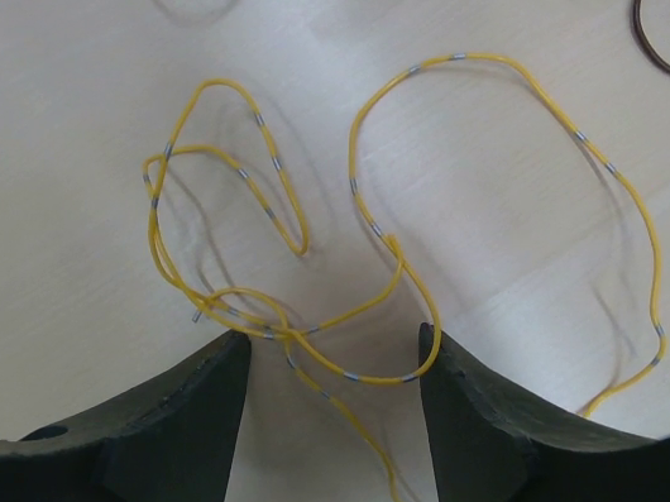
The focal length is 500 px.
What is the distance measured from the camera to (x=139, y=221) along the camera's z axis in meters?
0.155

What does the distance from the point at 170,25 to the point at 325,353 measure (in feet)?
0.357

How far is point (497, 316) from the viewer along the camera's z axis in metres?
0.149

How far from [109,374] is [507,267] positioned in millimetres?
128

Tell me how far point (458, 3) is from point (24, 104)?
5.28 inches

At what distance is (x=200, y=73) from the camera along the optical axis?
6.00 inches

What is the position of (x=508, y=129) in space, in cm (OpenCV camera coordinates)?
(5.1, -3.6, 14.7)

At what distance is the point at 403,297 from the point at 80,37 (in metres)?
0.125

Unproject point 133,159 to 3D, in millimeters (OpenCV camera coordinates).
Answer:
(-61, -28, 155)

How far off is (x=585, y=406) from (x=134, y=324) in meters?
0.142

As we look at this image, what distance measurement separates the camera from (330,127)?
15.0 centimetres

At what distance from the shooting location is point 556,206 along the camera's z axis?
147mm

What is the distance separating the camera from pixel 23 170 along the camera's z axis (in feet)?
0.515

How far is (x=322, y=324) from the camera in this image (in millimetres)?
151

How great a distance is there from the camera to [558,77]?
146mm

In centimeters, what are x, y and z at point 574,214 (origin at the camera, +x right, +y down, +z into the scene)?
(7.1, -1.1, 14.7)

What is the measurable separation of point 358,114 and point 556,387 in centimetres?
10.2

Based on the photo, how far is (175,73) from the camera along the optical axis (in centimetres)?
15.3
